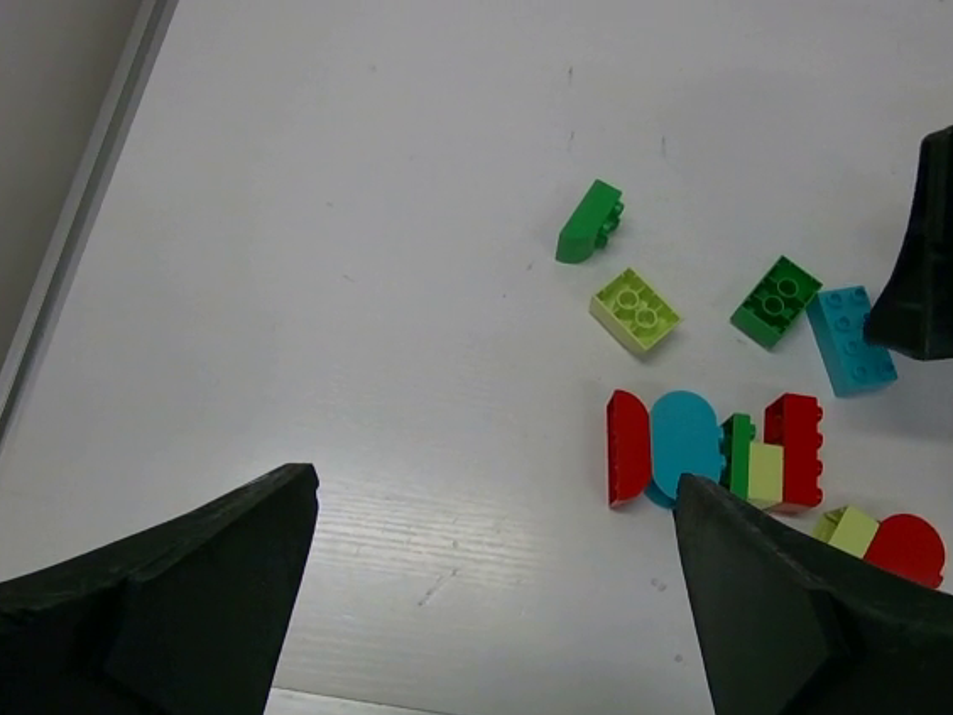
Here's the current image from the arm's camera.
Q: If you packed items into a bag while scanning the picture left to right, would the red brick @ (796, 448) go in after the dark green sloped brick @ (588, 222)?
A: Yes
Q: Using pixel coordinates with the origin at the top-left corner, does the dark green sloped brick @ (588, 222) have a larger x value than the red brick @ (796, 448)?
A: No
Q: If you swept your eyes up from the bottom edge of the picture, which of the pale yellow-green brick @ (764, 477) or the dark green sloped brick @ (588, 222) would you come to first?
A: The pale yellow-green brick
